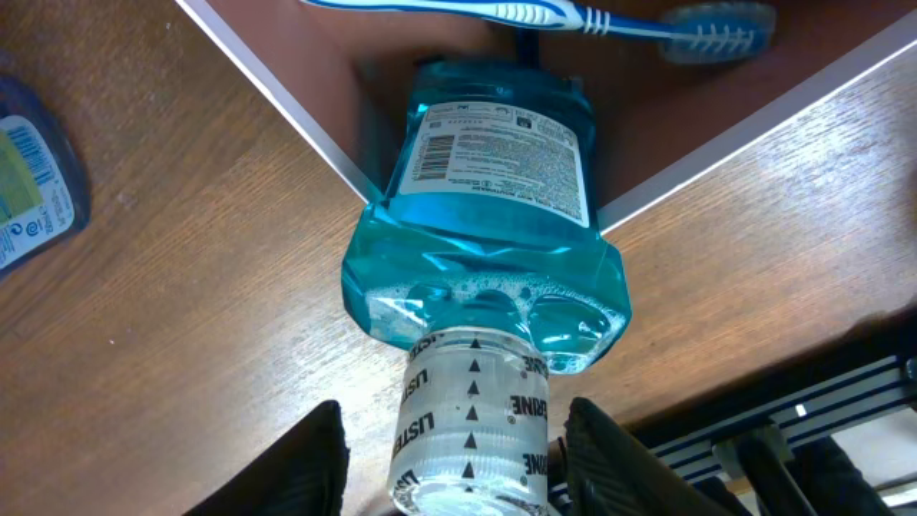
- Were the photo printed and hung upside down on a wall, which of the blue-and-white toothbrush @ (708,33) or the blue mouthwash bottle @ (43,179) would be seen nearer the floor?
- The blue-and-white toothbrush.
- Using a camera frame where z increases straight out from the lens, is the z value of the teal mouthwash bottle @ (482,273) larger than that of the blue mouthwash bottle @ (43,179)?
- No.
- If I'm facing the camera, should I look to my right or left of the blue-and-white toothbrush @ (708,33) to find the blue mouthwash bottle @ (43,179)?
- Right.
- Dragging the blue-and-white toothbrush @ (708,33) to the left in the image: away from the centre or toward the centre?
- Toward the centre.
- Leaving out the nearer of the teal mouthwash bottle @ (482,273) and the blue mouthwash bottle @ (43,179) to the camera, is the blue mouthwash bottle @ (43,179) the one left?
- Yes.
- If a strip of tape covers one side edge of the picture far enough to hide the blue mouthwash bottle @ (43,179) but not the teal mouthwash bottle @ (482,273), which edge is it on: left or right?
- Left.
